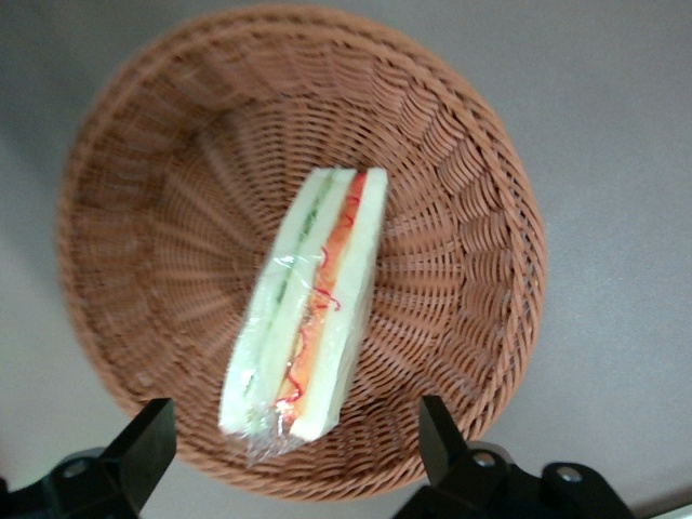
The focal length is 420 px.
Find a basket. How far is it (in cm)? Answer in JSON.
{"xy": [465, 216], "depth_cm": 24.7}
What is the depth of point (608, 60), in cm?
23.6
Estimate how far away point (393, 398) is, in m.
0.293
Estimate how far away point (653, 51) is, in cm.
23.2
